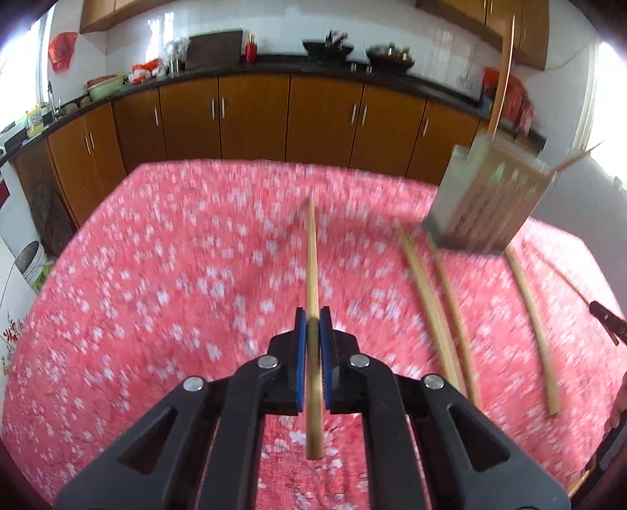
Q: From where the camera stands, is the red flowered tablecloth near x=157, y=275 or pixel x=235, y=88 closer?
A: The red flowered tablecloth near x=157, y=275.
Q: Estimate the true distance between pixel x=445, y=377 and pixel x=328, y=129. Give it in metres.
A: 1.307 meters.
Q: Tell me the distance from the camera to the grey perforated utensil holder near x=490, y=204. Give it in metres.
A: 0.205 meters.
Q: Which of pixel x=379, y=291 or pixel x=328, y=129 is the shorter distance from the camera?
A: Pixel x=379, y=291.
Q: Depth estimate for pixel x=345, y=65, please. Give it in metres.
A: 1.097 meters.
Q: Which is closer: pixel x=376, y=55, pixel x=445, y=377?
A: Pixel x=445, y=377.
Q: I'm wondering how far the grey perforated utensil holder near x=490, y=204 is from the red flowered tablecloth near x=157, y=275. Give it in metres.
A: 0.343 meters.
Q: Give the depth of pixel x=424, y=129 relative to the camera. Give it in metres.
A: 1.168 meters.
